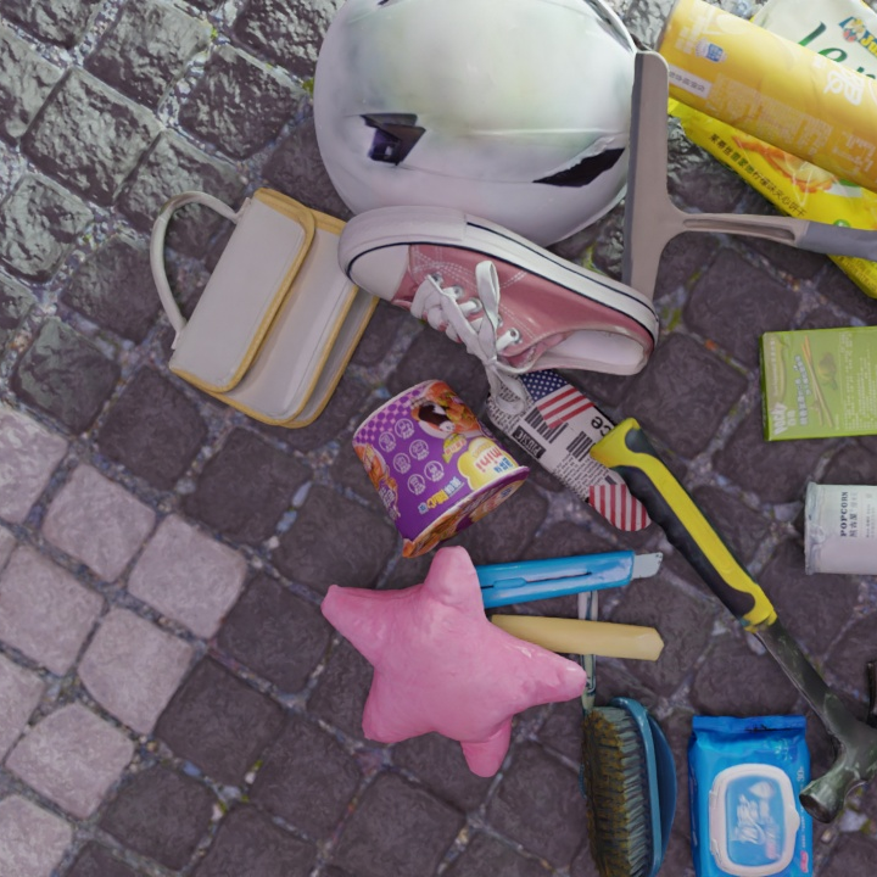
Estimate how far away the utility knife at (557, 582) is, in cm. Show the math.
Opposite edges: (480, 587), (661, 563)
True size across the view ≈ 14.1 cm
Size in pixels = √((661 − 480)² + (587 − 563)²) = 183 px
Focal length ≈ 1120 px
Distance = focal length × true size ÷ size in pixels = 1120 × 14.1 ÷ 183 = 86.3 cm
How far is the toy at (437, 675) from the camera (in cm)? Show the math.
Opposite edges: (328, 588), (500, 767)
True size across the view ≈ 18.7 cm
Size in pixels = √((500 − 328)² + (767 − 588)²) = 248 px
Distance = focal length × true size ÷ size in pixels = 1120 × 18.7 ÷ 248 = 84.5 cm
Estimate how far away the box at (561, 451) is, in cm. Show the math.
Opposite edges: (488, 383), (650, 519)
True size across the view ≈ 16.4 cm
Size in pixels = √((650 − 488)² + (519 − 383)²) = 212 px
Distance = focal length × true size ÷ size in pixels = 1120 × 16.4 ÷ 212 = 86.6 cm
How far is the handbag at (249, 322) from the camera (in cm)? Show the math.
Opposite edges: (266, 187), (266, 424)
True size across the view ≈ 18.0 cm
Size in pixels = 424 − 187 = 237 px
Distance = focal length × true size ÷ size in pixels = 1120 × 18.0 ÷ 237 = 85.1 cm
